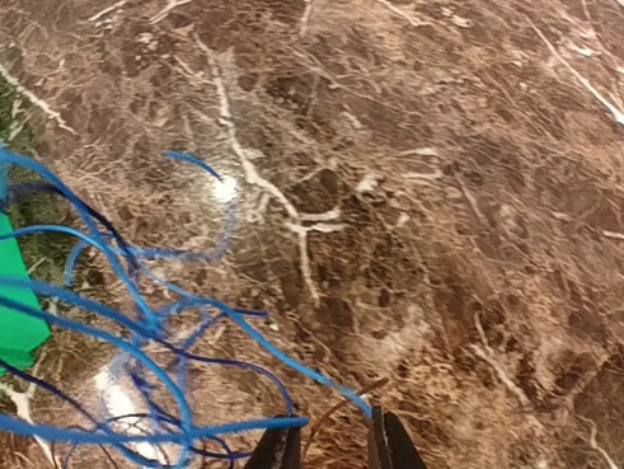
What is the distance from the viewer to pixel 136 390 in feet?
0.750

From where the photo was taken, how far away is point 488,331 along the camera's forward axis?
8.89 inches

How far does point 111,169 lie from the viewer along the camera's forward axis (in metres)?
0.277

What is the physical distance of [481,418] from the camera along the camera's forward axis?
0.691 feet

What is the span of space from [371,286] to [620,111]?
0.237m

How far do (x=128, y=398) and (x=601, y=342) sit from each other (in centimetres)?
28.1

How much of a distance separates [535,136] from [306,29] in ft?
0.606

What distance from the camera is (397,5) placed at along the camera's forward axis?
309 mm

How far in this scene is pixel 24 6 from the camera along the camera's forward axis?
35.9 cm

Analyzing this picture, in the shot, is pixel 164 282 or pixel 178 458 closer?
pixel 178 458

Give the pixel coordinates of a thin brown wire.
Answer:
(341,403)

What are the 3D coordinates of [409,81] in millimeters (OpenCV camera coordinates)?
(67, -105, 283)

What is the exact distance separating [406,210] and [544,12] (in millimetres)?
230

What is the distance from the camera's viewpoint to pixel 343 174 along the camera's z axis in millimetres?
263

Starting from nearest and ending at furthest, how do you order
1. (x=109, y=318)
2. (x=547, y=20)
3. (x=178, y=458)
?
(x=178, y=458), (x=109, y=318), (x=547, y=20)

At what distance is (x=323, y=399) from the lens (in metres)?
0.222

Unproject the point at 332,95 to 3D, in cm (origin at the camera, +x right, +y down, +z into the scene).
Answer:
(1.3, -9.3, 28.3)

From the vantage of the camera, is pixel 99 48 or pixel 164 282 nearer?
pixel 164 282
